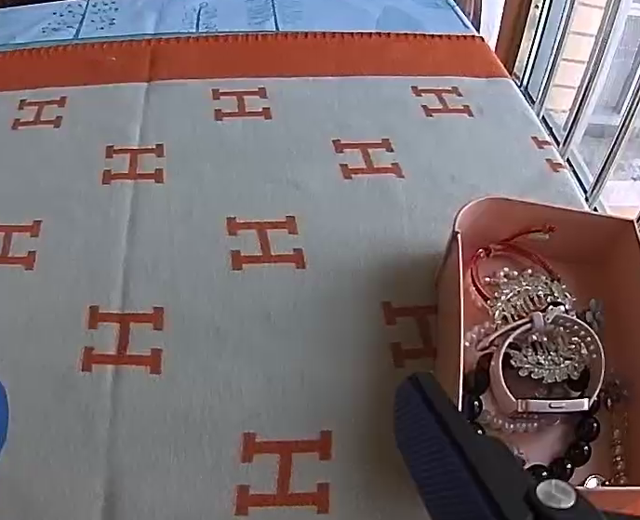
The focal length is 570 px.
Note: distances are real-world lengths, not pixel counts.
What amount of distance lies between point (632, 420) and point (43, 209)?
412mm

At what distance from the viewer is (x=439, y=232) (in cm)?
39.1

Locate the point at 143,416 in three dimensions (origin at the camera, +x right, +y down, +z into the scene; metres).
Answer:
(-0.091, 0.085, 0.288)

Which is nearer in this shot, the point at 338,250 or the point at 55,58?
the point at 338,250

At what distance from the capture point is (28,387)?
287mm

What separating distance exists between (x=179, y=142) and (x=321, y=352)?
0.679ft

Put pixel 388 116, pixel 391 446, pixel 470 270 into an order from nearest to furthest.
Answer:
pixel 391 446 → pixel 470 270 → pixel 388 116

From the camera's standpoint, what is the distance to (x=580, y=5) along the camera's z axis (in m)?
0.879

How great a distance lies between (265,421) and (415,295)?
0.407ft

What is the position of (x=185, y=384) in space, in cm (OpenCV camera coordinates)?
(-7.2, 6.9, 30.3)

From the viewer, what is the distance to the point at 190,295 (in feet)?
1.117

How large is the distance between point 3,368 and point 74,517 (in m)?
0.102

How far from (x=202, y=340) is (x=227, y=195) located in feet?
0.384

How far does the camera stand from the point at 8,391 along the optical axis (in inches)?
11.18

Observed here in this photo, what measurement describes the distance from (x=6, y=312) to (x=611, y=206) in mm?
878

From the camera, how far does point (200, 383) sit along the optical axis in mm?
304

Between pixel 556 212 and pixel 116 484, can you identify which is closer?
pixel 116 484

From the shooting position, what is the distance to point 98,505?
254 millimetres

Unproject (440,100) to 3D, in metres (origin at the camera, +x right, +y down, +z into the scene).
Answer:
(0.111, -0.138, 0.489)

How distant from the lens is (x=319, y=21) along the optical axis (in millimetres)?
565

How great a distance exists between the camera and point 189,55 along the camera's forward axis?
50.6 cm

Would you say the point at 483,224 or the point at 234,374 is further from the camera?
the point at 483,224

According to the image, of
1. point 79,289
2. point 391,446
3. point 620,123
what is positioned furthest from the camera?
point 620,123
